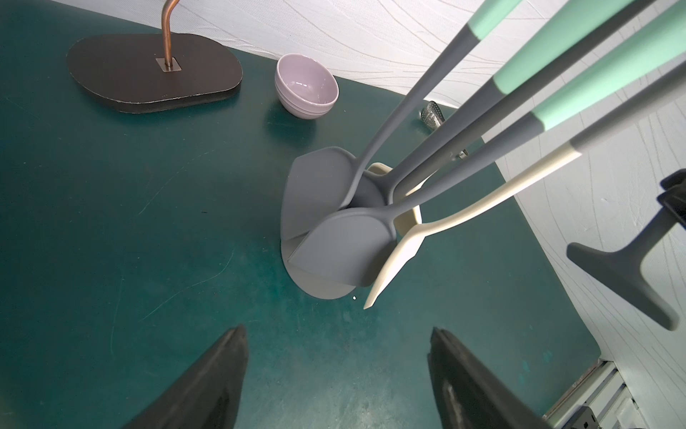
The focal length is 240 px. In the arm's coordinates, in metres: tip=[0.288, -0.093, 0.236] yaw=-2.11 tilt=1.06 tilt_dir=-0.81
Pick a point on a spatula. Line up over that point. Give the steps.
Spatula: at (348, 236)
Spot straight below the gripper: (250, 353)
Gap right in the image: about 0.040 m
Gap up in the image: about 0.076 m
Image right, in the arm's axes = (cos(yaw), sin(yaw)) = (cos(-2.11), sin(-2.11)) = (-0.513, -0.858)
Image up, in the arm's axes = (-sin(yaw), cos(yaw)) = (0.858, -0.513)
Move = gap right * image right + gap up * image up = 0.040 * (-0.513, -0.858) + 0.076 * (0.858, -0.513) = (0.045, -0.073) m
Goal = tip + move = (0.288, -0.093) + (0.045, -0.073) = (0.333, -0.166) m
Distance to move = sqrt(0.045^2 + (-0.073)^2) = 0.086 m
Already lined up (within 0.02 m)? 0.086 >= 0.02, so no
